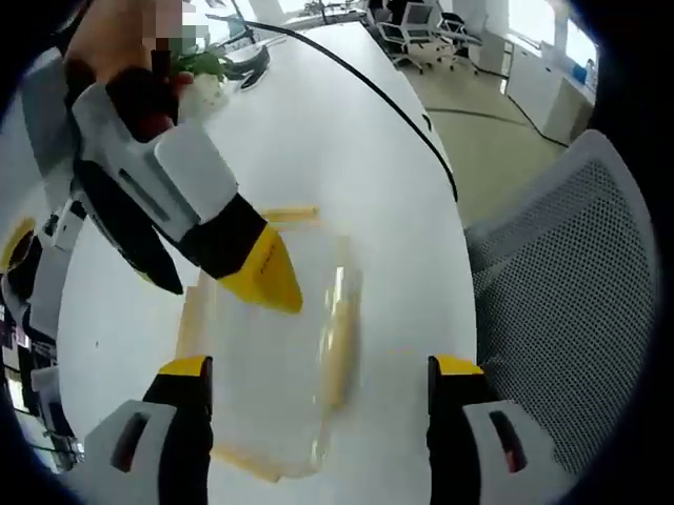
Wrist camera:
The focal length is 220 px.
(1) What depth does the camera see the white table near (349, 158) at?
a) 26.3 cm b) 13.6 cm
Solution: a
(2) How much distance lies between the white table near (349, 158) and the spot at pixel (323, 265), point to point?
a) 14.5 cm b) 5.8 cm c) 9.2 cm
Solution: a
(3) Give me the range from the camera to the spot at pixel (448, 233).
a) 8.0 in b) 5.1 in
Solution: a
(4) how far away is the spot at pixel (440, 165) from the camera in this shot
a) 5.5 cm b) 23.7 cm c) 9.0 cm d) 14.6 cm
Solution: b
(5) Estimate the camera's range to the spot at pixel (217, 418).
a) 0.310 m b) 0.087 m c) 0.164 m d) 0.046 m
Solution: c
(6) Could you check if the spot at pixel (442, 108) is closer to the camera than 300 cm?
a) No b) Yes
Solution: b
